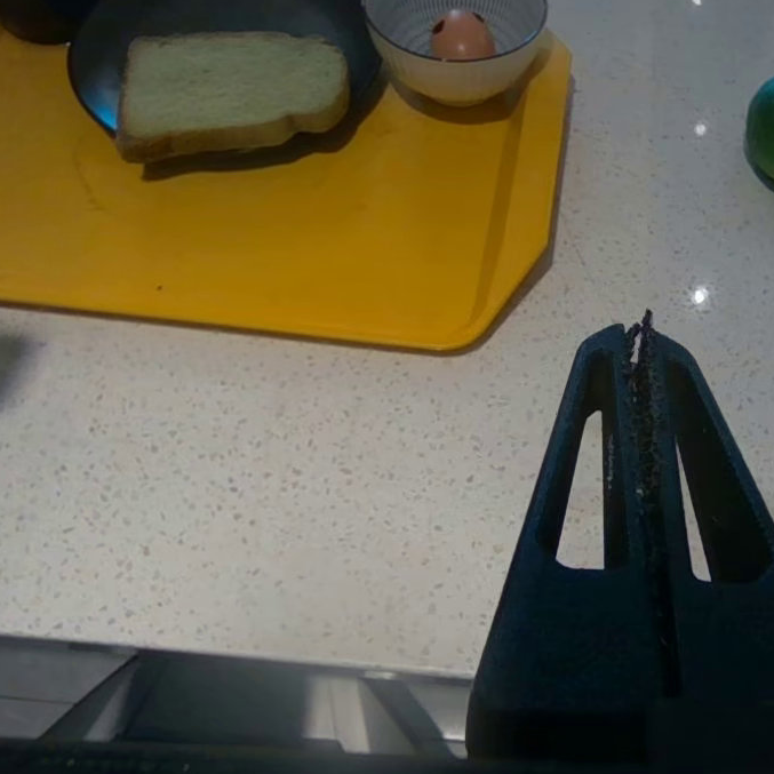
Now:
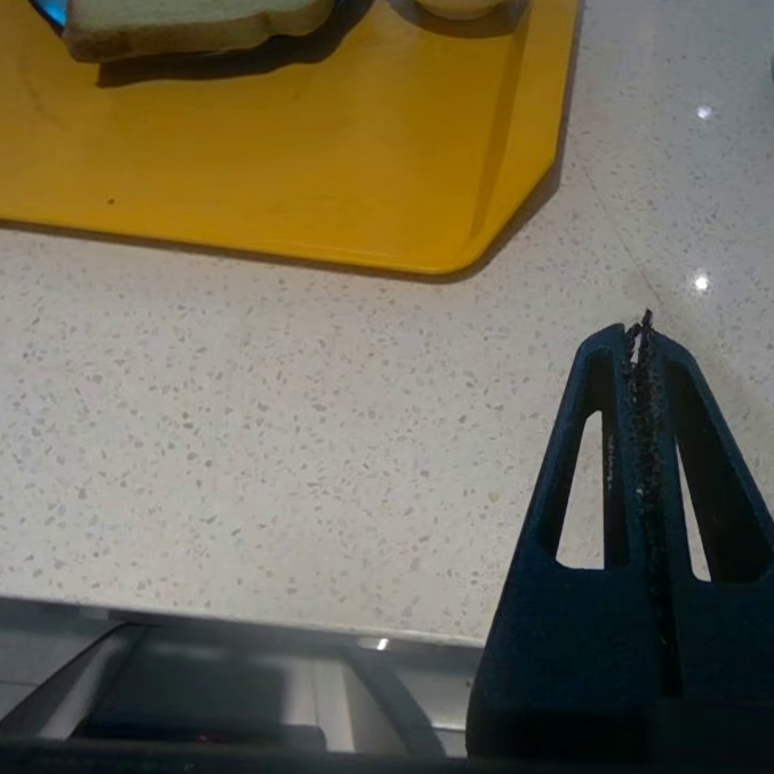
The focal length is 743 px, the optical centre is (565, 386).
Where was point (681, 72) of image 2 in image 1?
[662, 151]
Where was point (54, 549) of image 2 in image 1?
[124, 600]
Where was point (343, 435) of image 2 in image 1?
[367, 495]
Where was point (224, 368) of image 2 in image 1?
[263, 437]
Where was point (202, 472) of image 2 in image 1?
[247, 531]
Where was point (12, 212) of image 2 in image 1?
[74, 299]
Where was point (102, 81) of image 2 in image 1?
[146, 176]
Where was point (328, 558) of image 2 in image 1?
[357, 604]
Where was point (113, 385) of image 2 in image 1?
[168, 455]
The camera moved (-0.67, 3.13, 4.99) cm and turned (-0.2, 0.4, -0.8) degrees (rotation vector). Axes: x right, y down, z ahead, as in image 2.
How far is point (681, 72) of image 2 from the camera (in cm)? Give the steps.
Match in image 1: (662, 151)
Lens distortion: small
Corrected for the turn = (662, 151) rotated by (0.2, -0.4, 0.8) degrees = (660, 150)
Parallax in y = 150 - 72 = 78 px
Pixels from centre = 150 - 386 = -236 px
Depth = (focal length × move down - pixels from centre × move ahead) / parallax = (743 × 3.13 - (-236) × 4.99) / 78 = (2325.59 - (-1177.64)) / 78 = 3503.23 / 78 = 44.9 cm
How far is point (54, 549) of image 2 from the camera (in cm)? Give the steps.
Match in image 1: (124, 600)
Lens distortion: too large to triangulate
Depth by eye ≈ 29.0 cm
